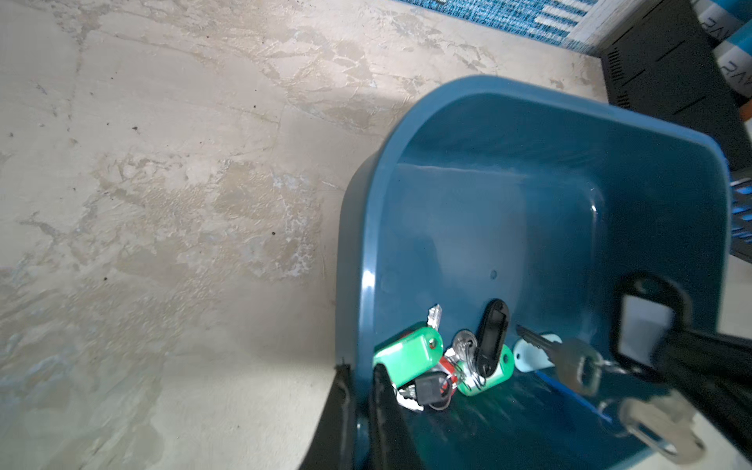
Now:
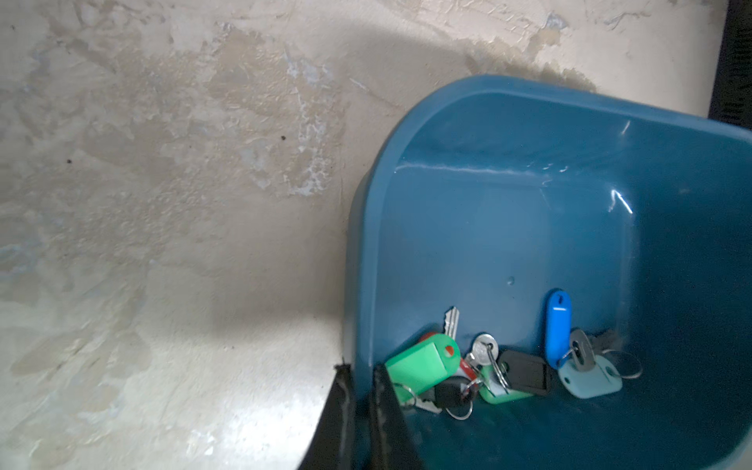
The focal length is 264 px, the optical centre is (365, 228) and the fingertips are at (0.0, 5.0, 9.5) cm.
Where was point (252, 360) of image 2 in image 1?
[256, 438]
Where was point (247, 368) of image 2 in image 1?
[252, 446]
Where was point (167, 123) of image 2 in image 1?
[182, 237]
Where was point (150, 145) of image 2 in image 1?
[169, 256]
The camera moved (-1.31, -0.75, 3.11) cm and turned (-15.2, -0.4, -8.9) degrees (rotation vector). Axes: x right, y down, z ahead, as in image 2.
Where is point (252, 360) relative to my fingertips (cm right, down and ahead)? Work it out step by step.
In image 1: (256, 438)
Lens distortion: small, but non-square pixels can throw off triangulation
Estimated depth ≈ 13.3 cm
Right of the camera ≈ -5.7 cm
Down from the camera ≈ 6.3 cm
Offset = (right, down, depth) - fingertips = (-5.7, 6.3, 13.3) - (0.0, 5.0, 9.5) = (-5.7, 1.3, 3.8) cm
Would closing now pinch that exact spot? no
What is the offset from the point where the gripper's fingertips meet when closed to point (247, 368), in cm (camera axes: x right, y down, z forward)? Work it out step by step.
In image 1: (252, 446)
Lens distortion: small
Without the rotation = (252, 446) rotated by (15.2, 0.4, 8.9) degrees = (248, 331)
Disparity in y = 331 - 368 = -37 px
Pixels from centre = 331 - 228 = 103 px
Depth = (focal length × move down - pixels from centre × move ahead) / disparity = (264 × (-0.75) - 103 × 3.11) / (-37) = (-198 - 320.33) / (-37) = -518.33 / (-37) = 14.0 cm
Right of the camera ≈ -6.2 cm
Down from the camera ≈ 7.0 cm
Offset = (right, down, depth) - fingertips = (-6.2, 7.0, 14.0) - (0.0, 5.0, 9.5) = (-6.2, 2.0, 4.5) cm
Would closing now pinch that exact spot? no
